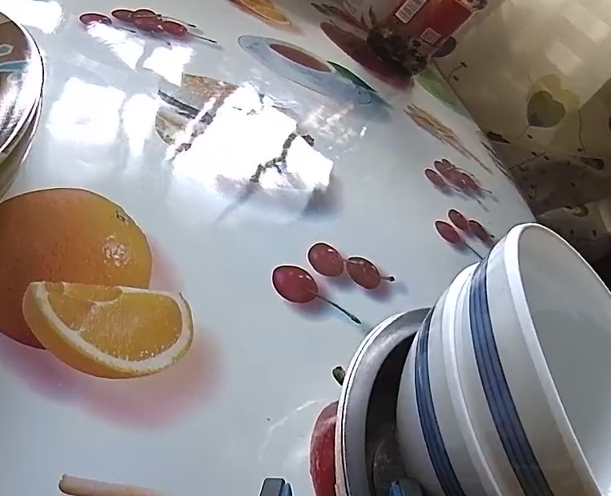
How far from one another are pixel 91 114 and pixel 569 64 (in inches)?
22.34

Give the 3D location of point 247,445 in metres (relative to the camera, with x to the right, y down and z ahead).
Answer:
(-0.018, 0.059, 0.141)

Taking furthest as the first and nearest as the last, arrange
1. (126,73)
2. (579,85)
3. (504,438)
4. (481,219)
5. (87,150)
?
(579,85) > (481,219) > (126,73) > (87,150) > (504,438)

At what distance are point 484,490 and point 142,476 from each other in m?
0.089

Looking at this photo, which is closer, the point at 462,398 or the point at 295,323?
the point at 462,398

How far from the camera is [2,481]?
0.096 m

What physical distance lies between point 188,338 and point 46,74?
0.146 m

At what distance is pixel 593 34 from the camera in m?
0.506

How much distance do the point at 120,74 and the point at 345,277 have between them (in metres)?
0.150

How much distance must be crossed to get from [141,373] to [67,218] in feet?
0.203

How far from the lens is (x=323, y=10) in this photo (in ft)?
1.568

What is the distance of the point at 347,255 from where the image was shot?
227mm

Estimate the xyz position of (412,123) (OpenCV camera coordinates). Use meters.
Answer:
(0.083, -0.104, 0.387)

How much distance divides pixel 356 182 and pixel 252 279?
0.111m

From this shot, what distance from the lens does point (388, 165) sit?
0.312 m

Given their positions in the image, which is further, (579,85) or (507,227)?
(579,85)

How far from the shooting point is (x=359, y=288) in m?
0.217

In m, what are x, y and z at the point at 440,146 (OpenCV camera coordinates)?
(0.108, -0.086, 0.390)

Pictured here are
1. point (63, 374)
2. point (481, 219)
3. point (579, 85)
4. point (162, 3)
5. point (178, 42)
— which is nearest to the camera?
point (63, 374)

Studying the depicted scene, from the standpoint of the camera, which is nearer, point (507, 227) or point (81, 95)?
point (81, 95)

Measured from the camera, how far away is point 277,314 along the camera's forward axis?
18.1cm

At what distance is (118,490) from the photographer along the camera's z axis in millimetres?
112

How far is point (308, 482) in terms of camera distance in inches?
5.63
